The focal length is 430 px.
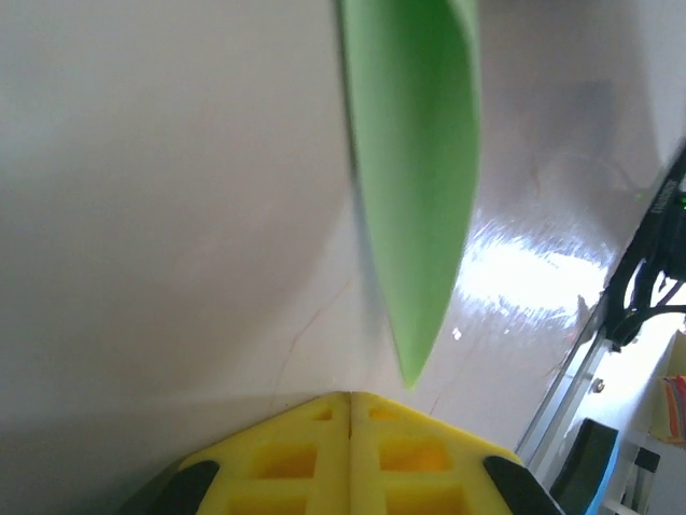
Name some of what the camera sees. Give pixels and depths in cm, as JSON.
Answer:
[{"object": "paper", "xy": [414, 193], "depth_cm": 8.8}]

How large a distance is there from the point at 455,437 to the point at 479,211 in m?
0.07

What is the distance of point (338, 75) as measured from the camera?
72 mm

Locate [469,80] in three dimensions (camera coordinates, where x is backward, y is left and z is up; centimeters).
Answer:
(-8.8, -2.6, 3.7)

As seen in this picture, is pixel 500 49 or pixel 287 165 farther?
pixel 500 49

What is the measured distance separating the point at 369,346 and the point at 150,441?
4.9 cm

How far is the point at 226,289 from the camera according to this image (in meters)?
0.07

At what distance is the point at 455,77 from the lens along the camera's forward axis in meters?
0.09

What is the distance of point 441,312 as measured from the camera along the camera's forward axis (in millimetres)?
100

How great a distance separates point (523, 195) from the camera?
13.8 centimetres

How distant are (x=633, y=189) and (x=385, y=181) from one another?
0.23 meters

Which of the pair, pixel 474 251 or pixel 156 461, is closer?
pixel 156 461

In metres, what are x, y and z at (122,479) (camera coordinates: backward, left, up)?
(-0.061, 0.032, -0.032)

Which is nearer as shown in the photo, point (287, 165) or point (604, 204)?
point (287, 165)

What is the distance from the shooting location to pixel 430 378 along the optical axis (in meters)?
0.12

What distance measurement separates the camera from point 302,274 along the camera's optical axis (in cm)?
7.6

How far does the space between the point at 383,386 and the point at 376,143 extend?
0.06 meters

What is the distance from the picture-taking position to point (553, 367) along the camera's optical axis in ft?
0.69
